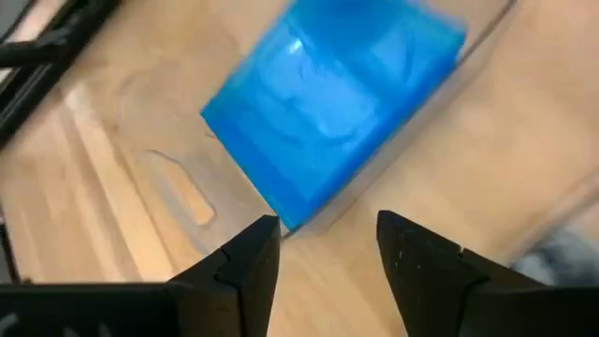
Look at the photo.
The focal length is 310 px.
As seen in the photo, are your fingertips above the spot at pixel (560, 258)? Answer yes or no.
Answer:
yes
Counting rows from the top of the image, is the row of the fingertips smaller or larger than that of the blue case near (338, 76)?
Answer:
larger
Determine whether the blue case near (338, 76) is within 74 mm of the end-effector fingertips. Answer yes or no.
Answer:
no
